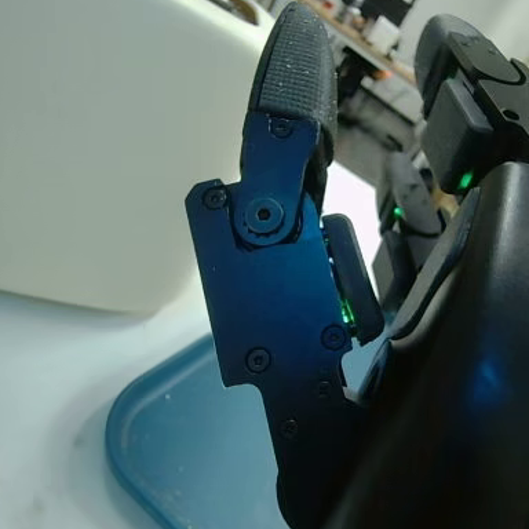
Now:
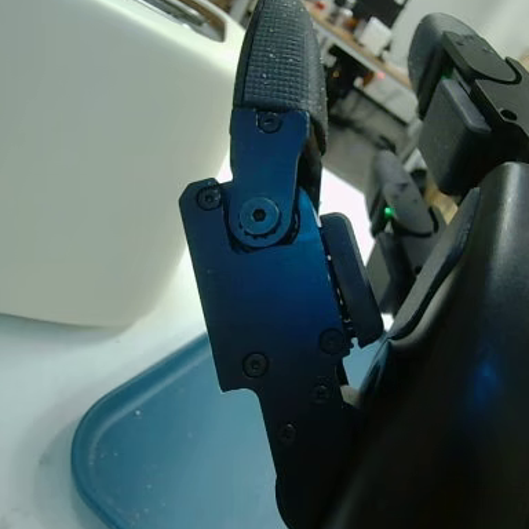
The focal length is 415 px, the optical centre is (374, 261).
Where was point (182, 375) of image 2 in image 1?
[208, 361]
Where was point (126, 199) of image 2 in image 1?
[160, 182]
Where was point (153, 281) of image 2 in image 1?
[181, 267]
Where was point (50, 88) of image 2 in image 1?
[92, 67]
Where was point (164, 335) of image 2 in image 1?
[189, 322]
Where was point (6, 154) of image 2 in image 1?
[45, 134]
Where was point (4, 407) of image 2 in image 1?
[37, 388]
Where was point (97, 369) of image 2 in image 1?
[126, 354]
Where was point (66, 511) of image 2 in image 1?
[100, 493]
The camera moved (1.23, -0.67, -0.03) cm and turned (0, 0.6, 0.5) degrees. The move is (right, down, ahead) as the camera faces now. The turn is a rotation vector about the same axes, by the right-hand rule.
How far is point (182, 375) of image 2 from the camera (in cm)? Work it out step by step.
Same point in image 1: (208, 361)
Lens distortion: small
Without the rotation = (208, 361) rotated by (0, -0.6, -0.5) degrees = (204, 363)
Shift in x = 204 - 182 = 22 px
Pixels from centre = 204 - 374 = -170 px
Depth = (focal length * move right - pixels from centre * move ahead) / shift = (415 * 1.23 - (-170) * (-0.03)) / 22 = (510.45 - 5.1) / 22 = 505.35 / 22 = 23.0 cm
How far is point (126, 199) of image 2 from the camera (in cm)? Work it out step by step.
Same point in image 1: (160, 182)
Lens distortion: small
Without the rotation = (160, 182) rotated by (0, -0.6, -0.5) degrees = (154, 183)
Shift in x = 154 - 126 = 28 px
Pixels from centre = 154 - 374 = -220 px
Depth = (focal length * move right - pixels from centre * move ahead) / shift = (415 * 1.23 - (-220) * (-0.03)) / 28 = (510.45 - 6.6) / 28 = 503.85 / 28 = 18.0 cm
